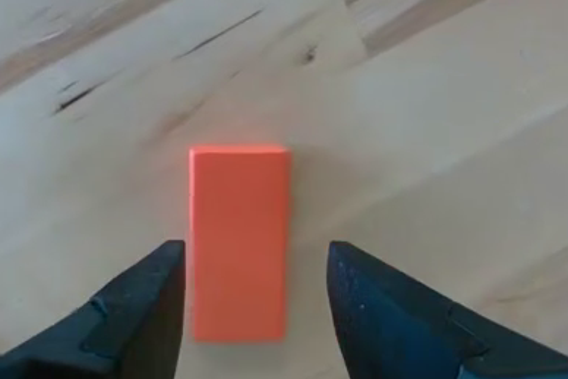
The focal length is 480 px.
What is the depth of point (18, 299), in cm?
15.8
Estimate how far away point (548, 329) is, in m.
0.171
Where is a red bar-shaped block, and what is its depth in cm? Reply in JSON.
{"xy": [239, 173], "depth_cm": 13.8}
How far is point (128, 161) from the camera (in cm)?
15.1
